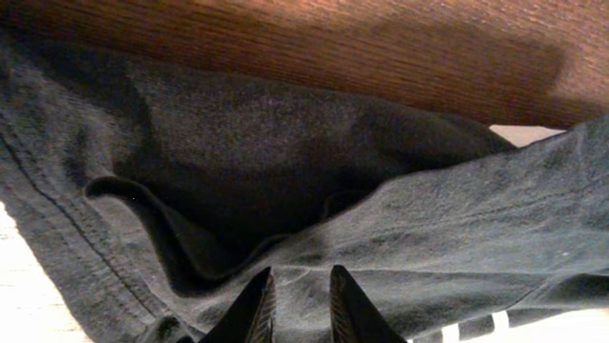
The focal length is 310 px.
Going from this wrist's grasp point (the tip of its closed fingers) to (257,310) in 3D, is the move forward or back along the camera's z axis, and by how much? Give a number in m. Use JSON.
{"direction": "back", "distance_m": 0.027}

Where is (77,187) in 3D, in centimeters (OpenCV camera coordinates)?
(-8.3, 0.5, 11.0)

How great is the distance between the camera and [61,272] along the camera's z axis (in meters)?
0.125

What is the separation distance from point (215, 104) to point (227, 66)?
14mm

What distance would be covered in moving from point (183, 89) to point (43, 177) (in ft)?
0.189

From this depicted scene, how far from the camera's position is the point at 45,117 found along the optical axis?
96mm

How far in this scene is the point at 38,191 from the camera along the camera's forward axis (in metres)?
0.106

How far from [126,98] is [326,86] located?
69 mm

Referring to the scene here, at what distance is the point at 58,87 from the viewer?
0.305 feet

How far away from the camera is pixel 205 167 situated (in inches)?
4.61

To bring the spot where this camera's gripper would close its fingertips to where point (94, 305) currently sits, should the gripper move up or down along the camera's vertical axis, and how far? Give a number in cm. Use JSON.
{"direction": "down", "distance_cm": 2.5}

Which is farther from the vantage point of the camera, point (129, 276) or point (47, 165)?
point (129, 276)

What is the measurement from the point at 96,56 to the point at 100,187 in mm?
43

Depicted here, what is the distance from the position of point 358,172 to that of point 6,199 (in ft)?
0.419

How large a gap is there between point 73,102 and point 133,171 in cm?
2.9

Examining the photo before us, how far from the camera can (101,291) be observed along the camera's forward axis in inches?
5.23

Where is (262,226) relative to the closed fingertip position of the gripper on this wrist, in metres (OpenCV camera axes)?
(-0.018, -0.011, 0.038)

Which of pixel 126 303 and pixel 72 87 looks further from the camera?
pixel 126 303

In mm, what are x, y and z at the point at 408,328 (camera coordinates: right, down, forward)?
(65, 99, 196)

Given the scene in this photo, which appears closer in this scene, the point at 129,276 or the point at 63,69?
the point at 63,69

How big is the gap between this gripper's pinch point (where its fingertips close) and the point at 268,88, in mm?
65

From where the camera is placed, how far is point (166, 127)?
106 mm

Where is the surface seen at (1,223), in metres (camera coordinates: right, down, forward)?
(-0.111, 0.018, 0.111)

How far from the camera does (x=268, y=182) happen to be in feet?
0.411

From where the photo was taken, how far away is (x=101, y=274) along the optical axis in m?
0.130
